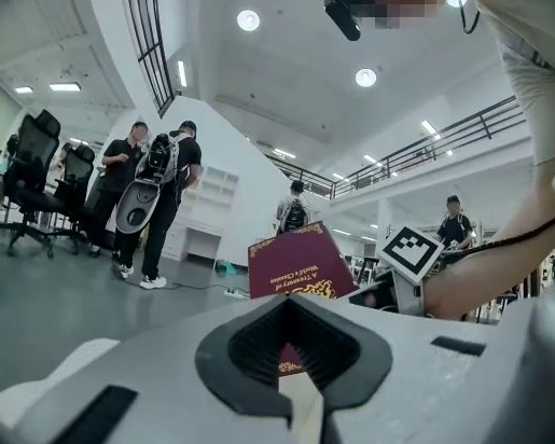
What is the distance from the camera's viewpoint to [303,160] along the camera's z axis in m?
8.330

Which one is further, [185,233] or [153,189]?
[185,233]

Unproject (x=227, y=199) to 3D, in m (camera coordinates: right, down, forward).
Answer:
(-1.015, -0.449, 3.233)

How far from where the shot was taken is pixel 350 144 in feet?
20.212

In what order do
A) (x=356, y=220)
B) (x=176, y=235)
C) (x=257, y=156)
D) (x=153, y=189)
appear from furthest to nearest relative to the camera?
(x=356, y=220)
(x=257, y=156)
(x=176, y=235)
(x=153, y=189)

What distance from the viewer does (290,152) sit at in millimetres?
8072

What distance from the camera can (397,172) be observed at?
3708 mm

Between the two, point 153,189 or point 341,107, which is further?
point 341,107

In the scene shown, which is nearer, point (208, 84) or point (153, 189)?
point (153, 189)

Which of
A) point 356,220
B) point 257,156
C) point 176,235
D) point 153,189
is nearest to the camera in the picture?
point 153,189

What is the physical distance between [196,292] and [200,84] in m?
5.907

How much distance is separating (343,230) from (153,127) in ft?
26.366

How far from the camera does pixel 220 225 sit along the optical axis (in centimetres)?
317.0

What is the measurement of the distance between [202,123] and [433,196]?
225.46 inches

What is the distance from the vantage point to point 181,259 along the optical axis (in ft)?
8.469

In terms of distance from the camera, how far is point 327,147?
22.717ft

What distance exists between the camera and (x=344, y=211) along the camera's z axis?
538.8 centimetres

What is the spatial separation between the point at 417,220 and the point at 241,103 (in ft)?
27.234

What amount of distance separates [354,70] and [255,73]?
10.386 ft

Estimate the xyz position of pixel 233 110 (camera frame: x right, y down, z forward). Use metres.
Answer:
(-1.981, -4.895, 6.165)

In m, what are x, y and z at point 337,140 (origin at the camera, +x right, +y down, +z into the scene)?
(2.600, -3.524, 6.294)

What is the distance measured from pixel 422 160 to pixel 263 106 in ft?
19.190

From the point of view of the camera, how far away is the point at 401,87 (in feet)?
10.050
